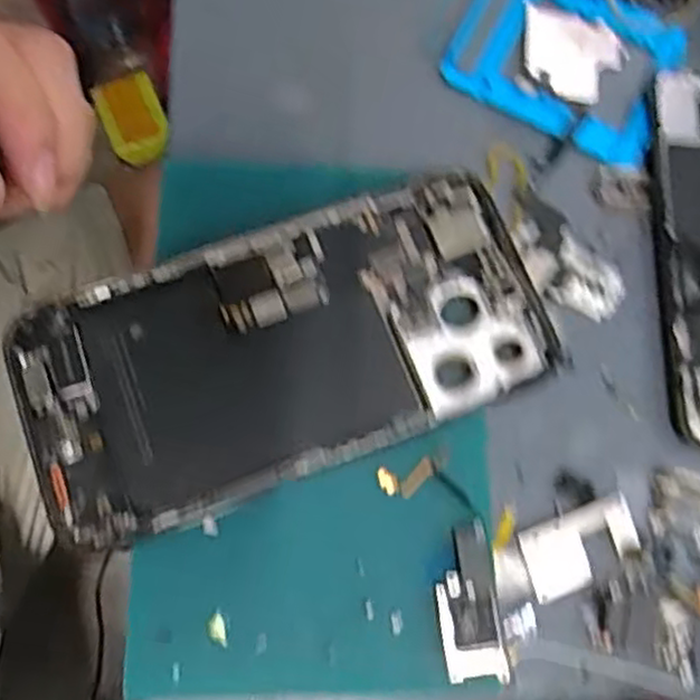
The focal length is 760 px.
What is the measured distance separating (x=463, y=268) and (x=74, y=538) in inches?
5.66

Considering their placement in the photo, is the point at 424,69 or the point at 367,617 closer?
the point at 367,617

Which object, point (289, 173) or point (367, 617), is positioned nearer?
point (367, 617)

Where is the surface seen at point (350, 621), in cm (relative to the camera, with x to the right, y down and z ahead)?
(0.0, 7.8, 22.7)

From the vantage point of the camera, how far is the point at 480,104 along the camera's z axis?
288mm

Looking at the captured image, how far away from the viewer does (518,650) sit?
0.245m

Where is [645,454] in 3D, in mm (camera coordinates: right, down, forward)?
(101, 35, 265)

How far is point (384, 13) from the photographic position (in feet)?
0.967

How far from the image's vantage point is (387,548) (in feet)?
0.764

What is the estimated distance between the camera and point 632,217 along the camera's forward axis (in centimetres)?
28.2

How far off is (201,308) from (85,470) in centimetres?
5.9

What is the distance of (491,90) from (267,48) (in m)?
0.088

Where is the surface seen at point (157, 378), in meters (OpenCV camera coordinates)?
(-0.059, 0.008, 0.230)

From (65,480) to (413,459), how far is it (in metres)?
0.104

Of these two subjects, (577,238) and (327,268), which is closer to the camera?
(327,268)

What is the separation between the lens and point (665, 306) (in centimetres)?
27.3

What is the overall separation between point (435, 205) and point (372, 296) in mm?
38

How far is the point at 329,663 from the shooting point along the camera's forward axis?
0.223m

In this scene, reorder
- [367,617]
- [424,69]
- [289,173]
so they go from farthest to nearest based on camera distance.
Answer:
[424,69] > [289,173] > [367,617]

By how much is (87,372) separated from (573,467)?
161 millimetres

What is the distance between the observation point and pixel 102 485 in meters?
0.229

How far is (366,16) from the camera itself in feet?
0.967

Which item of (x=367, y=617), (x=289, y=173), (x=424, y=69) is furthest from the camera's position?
(x=424, y=69)
